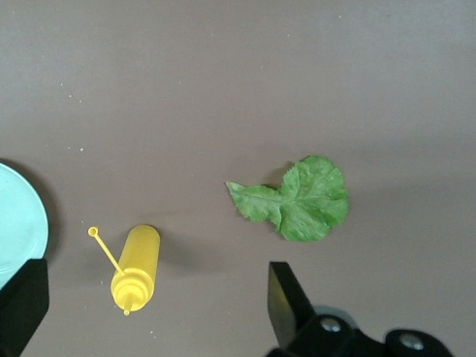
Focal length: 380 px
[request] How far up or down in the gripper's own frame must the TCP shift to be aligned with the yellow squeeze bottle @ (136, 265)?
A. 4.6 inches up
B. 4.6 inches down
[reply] B. 4.6 inches down
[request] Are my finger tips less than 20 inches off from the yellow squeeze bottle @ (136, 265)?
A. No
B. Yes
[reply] B. Yes
